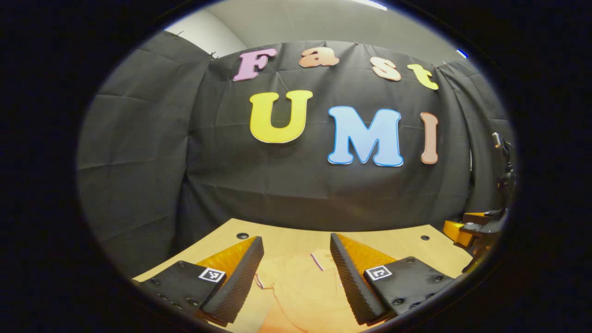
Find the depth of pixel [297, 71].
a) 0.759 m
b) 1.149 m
a

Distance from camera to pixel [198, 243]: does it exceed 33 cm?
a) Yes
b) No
a

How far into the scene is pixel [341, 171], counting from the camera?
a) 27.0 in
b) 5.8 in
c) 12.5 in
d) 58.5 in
a

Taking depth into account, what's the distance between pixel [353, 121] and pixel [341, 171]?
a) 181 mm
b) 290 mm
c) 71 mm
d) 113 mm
b

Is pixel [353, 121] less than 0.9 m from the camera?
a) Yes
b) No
a

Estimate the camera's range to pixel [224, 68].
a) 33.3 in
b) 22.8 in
a

